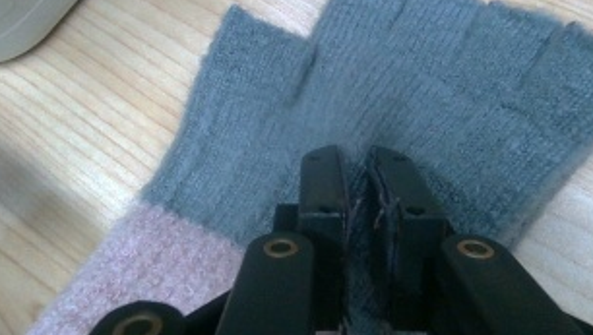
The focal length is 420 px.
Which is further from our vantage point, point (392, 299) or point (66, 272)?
point (66, 272)

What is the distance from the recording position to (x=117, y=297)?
11.9cm

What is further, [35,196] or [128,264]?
[35,196]

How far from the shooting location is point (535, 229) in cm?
12.1

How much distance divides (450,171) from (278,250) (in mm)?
58

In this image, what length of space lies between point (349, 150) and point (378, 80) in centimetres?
2.4

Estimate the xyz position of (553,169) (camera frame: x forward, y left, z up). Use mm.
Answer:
(107, -67, -1)

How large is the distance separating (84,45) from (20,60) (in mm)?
26

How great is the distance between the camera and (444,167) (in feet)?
0.359

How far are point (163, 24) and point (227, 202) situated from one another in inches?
3.41

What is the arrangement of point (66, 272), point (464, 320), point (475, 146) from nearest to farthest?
1. point (464, 320)
2. point (475, 146)
3. point (66, 272)

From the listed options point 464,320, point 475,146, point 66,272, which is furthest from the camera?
point 66,272

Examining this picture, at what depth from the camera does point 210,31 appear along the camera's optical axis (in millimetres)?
158

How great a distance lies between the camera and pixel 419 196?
80 millimetres

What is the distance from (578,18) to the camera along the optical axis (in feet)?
0.462

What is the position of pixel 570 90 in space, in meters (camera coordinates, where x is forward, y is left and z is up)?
(0.111, -0.074, 0.021)

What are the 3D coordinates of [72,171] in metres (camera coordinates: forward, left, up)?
(0.151, 0.079, -0.001)

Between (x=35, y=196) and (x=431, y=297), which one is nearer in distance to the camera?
(x=431, y=297)

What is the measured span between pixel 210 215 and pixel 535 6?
0.131m

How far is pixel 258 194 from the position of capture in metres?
0.109

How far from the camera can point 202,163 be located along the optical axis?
0.408ft

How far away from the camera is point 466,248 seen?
7.1cm

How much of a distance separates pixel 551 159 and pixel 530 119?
0.039ft
